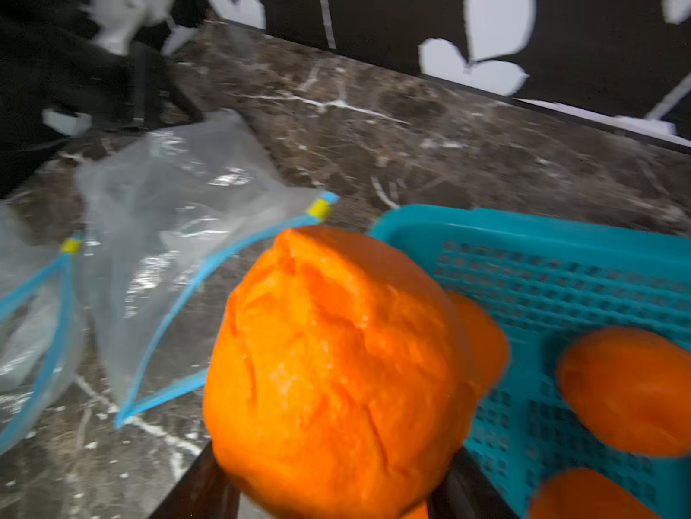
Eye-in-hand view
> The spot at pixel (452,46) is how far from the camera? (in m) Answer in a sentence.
The camera's distance to the spot at pixel (452,46) comes out to 0.403m.
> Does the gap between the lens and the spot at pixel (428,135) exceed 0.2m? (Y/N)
Y
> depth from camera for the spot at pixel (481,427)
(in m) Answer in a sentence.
The camera is separated from the spot at pixel (481,427) by 0.228m.
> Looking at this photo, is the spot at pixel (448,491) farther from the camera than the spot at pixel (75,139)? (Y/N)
N
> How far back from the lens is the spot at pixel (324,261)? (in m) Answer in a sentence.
In this image, the depth of the spot at pixel (324,261) is roughly 0.069m.
